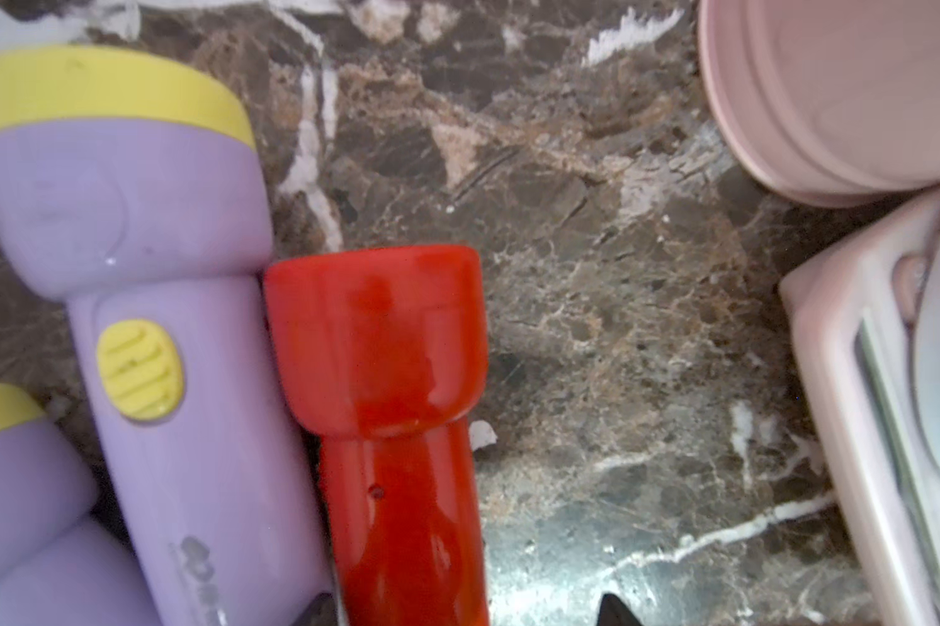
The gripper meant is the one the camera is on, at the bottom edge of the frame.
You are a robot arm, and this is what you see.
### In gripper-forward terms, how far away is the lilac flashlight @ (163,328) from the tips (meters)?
The remaining forward travel before the fingers are even with the lilac flashlight @ (163,328) is 0.008 meters.

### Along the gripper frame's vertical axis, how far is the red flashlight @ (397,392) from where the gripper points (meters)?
The up/down offset of the red flashlight @ (397,392) from the tool axis, in the gripper frame, is 0.050 meters up.

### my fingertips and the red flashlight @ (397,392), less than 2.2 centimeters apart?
nope

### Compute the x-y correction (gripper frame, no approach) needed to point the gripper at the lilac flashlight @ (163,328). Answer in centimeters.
The sideways and vertical offset from the gripper's axis to the lilac flashlight @ (163,328) is 5.4 centimeters left and 6.1 centimeters up.

